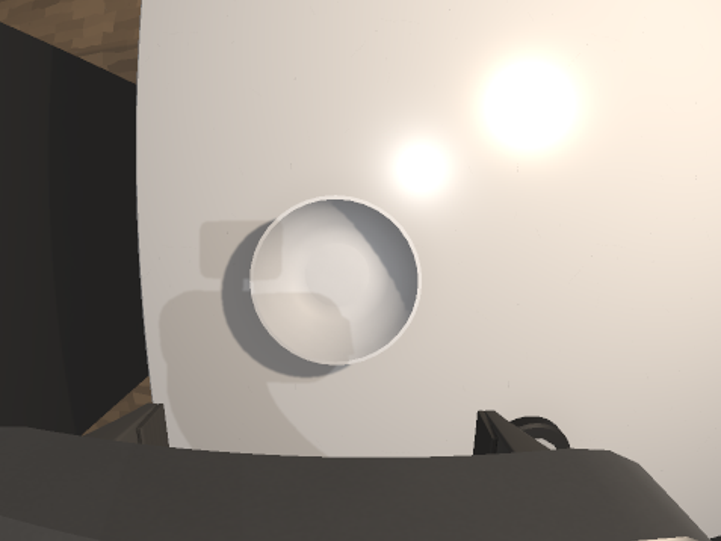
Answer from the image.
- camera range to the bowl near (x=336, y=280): 43 cm
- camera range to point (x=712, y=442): 47 cm
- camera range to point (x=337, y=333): 43 cm
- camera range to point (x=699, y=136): 42 cm
